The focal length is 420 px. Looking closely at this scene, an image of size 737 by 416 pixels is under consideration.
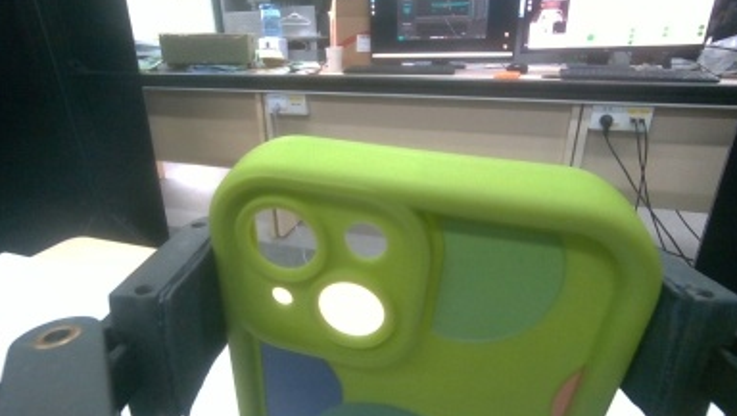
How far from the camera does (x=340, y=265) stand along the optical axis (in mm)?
76

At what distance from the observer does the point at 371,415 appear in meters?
0.086

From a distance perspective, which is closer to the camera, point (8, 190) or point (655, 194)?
point (8, 190)

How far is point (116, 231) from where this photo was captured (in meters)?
1.494

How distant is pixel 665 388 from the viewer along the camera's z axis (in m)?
0.071

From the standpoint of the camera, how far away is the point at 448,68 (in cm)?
160.9

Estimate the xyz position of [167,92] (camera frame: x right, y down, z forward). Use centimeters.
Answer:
(-86.8, -49.8, 177.4)

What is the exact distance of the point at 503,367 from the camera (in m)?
0.077

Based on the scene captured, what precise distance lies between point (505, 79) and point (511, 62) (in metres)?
0.755

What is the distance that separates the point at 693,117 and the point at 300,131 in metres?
1.341

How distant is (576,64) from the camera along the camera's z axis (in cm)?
161.1

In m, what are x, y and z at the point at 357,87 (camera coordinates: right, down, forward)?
(-0.029, -0.323, 1.114)

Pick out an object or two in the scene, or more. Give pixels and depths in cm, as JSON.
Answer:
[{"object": "green phone case", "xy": [442, 300], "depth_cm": 7.4}]

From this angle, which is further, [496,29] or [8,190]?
[496,29]

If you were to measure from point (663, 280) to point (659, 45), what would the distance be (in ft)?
6.309

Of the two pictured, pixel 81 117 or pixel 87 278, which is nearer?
pixel 87 278

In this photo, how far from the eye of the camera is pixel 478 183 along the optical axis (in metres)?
0.067

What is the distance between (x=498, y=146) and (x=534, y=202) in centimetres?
155.4
